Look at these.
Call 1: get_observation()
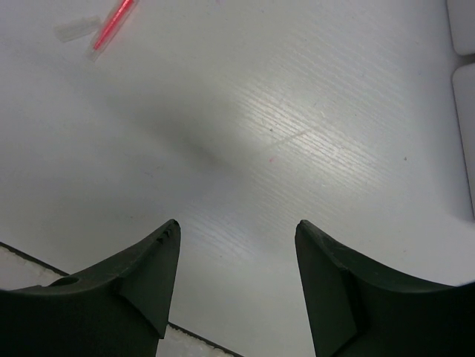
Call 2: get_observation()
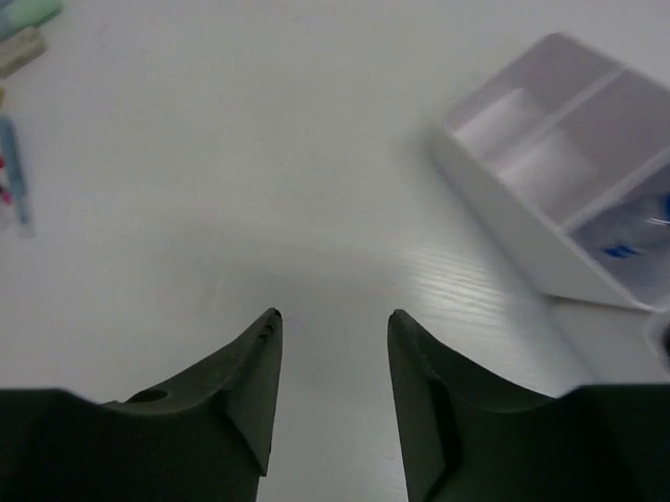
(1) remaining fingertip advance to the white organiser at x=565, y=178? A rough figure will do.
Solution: 16 cm
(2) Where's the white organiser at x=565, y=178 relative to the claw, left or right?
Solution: Right
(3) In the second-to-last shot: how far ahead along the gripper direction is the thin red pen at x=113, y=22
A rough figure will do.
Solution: 15 cm
